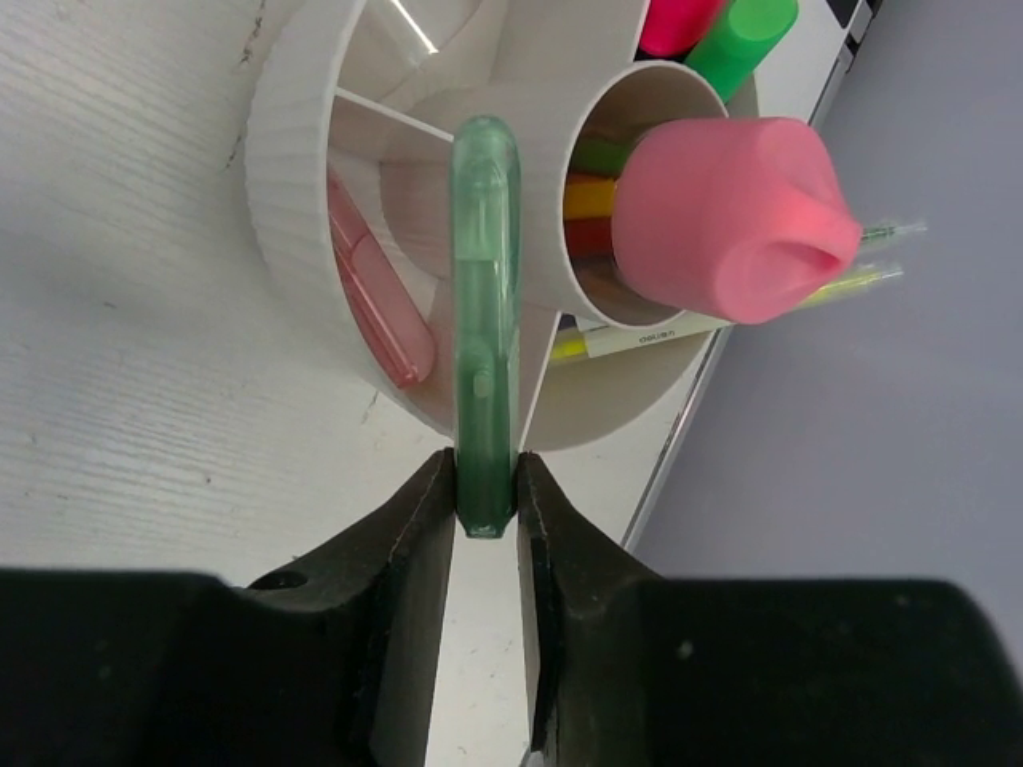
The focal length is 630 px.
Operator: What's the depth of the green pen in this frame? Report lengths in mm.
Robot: Approximately 115 mm
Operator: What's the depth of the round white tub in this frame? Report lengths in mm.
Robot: Approximately 142 mm
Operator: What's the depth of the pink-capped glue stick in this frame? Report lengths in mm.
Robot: Approximately 116 mm
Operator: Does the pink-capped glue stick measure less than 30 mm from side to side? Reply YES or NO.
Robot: NO
